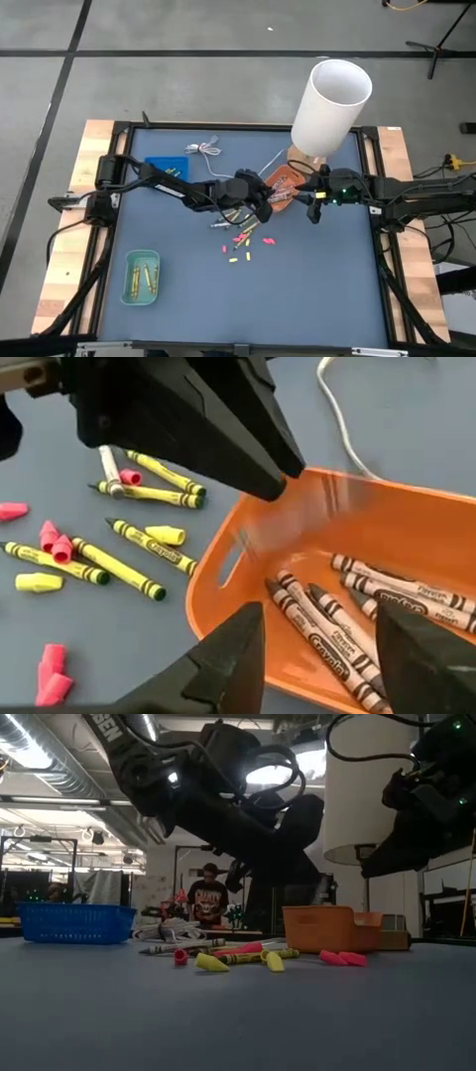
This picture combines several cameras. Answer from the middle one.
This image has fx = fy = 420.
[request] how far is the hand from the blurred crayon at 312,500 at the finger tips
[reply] 12.4 cm.
